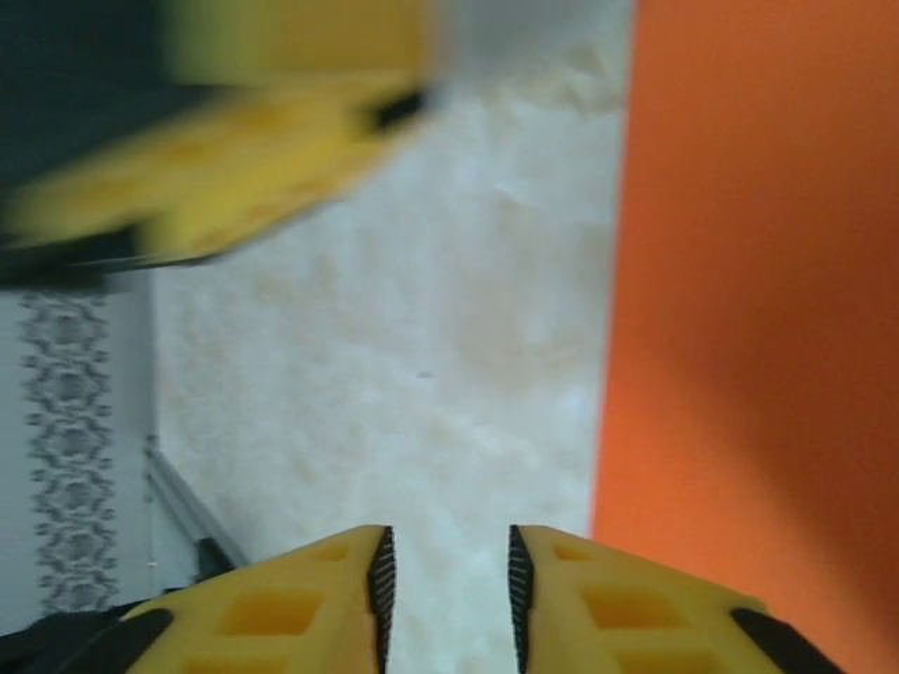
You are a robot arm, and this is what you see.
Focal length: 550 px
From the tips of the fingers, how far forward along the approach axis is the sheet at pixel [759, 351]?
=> 0.041 m
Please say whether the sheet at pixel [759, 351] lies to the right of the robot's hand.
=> yes
